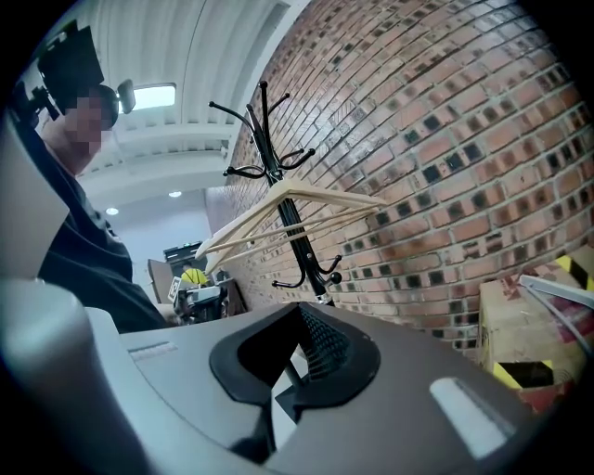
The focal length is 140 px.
Q: Work out how far the point at [304, 176] is from the camera's viewpoint.
A) 12.2 inches
B) 8.3 inches
C) 17.8 inches
D) 26.1 inches
A: D
Q: Give an estimate of the distance between the rack at [303, 258] and the point at [406, 310].
A) 3.8 inches
B) 8.2 inches
C) 17.7 inches
A: C
Q: the rack at [303, 258] further from lens than the point at [406, 310]
A) No
B) Yes
A: A
Q: Range to the point at [243, 187]?
A) 53.0 inches
B) 27.0 inches
A: A
